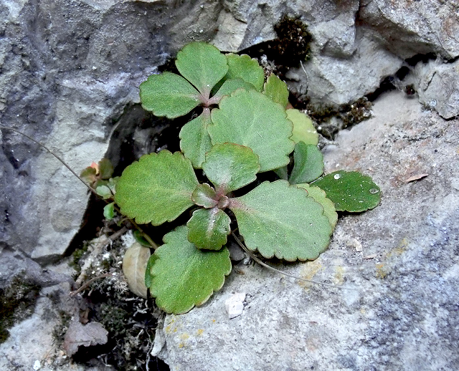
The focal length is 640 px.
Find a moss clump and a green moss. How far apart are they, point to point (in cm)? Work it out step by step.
Moss clump: pixel (340, 113), depth: about 36.6 cm
Green moss: pixel (292, 41), depth: about 35.4 cm
Gap in the image plane: about 4.8 cm
Depth gap = 36.6 - 35.4 = 1.2 cm
Distance = sqrt(gap in the image plane^2 + depth gap^2) = sqrt(4.8^2 + 1.2^2) = 4.9 cm
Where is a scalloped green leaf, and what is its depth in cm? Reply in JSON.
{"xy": [282, 222], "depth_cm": 29.6}
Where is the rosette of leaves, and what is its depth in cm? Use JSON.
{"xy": [226, 167], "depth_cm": 30.5}
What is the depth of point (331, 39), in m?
0.35
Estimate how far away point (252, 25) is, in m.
0.35
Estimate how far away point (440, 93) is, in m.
0.33
